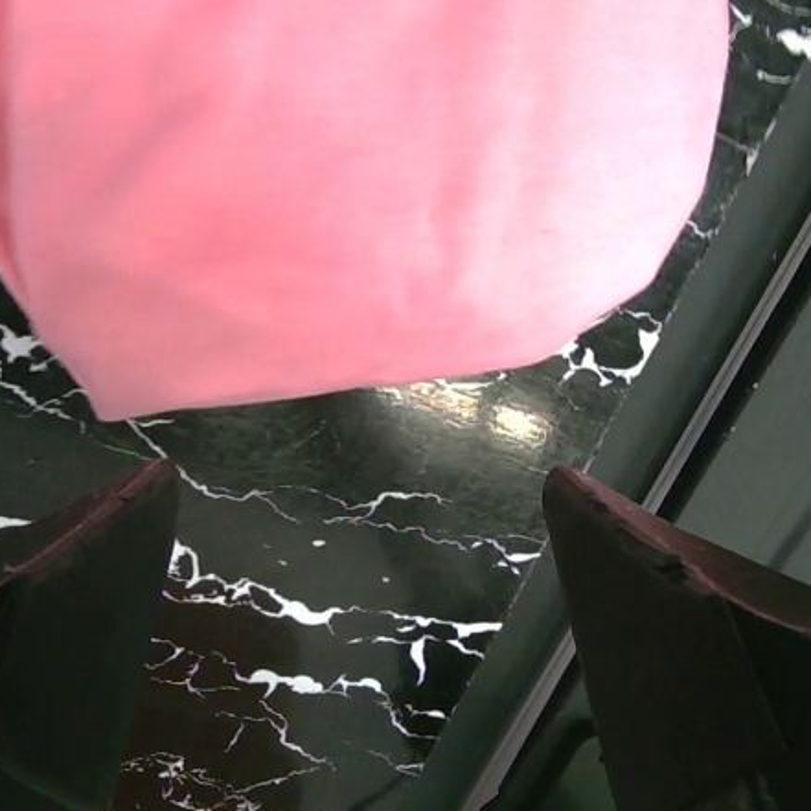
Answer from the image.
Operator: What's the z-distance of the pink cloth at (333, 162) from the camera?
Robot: 180 mm
